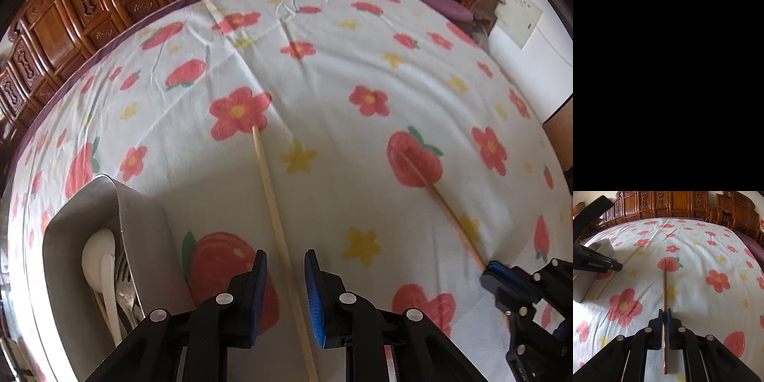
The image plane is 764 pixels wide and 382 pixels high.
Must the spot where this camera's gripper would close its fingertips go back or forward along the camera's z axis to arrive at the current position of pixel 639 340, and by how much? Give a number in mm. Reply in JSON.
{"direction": "back", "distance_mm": 67}

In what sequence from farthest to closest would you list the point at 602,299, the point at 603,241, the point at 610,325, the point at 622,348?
1. the point at 603,241
2. the point at 602,299
3. the point at 610,325
4. the point at 622,348

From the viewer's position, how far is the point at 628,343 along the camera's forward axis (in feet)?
0.199

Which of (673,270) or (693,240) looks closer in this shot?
(673,270)

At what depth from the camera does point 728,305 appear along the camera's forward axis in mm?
128

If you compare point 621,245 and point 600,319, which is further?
point 621,245

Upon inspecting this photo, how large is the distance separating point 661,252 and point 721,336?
0.218 metres

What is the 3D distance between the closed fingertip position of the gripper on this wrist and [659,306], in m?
0.016

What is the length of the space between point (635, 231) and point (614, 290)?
324mm

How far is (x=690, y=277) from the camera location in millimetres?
164

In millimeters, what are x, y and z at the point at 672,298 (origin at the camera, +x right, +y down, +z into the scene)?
(6, 18, 142)

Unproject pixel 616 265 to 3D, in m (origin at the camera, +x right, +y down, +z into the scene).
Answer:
(-0.106, -0.044, 0.158)

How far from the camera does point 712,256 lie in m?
0.202

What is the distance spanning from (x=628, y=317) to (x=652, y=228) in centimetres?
38.1

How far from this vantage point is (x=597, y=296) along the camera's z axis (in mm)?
148

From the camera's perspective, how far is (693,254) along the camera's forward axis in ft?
0.675

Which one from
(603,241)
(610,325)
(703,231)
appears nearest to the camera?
(610,325)

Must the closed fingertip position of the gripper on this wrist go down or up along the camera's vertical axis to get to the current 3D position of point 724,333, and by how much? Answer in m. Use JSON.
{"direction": "down", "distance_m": 0.026}

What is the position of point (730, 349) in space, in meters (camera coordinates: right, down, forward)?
(0.094, 0.091, 0.086)

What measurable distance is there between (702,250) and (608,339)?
28.8 centimetres

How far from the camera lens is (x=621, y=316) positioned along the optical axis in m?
0.125

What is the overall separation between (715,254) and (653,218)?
1155mm

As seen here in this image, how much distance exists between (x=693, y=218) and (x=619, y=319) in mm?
1170

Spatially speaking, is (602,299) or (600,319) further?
(602,299)

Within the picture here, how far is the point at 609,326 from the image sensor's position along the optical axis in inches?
4.50

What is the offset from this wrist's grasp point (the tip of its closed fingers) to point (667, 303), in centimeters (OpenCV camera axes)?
(0.3, -1.5, 0.9)

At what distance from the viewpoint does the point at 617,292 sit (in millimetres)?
152
